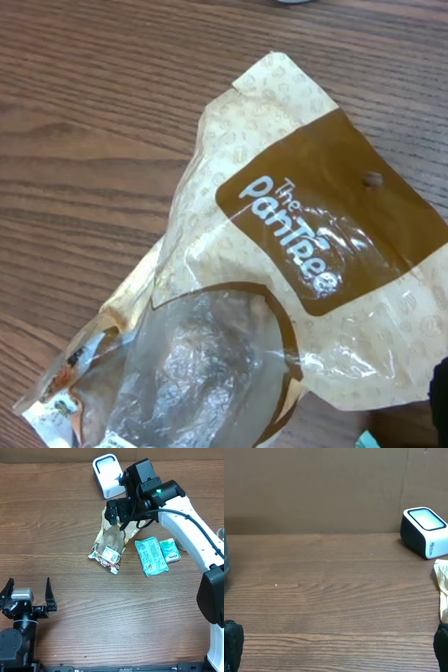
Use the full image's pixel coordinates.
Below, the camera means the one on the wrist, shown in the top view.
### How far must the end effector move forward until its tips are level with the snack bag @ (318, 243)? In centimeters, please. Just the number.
7.8

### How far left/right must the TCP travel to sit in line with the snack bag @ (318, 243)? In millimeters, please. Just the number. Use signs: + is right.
38

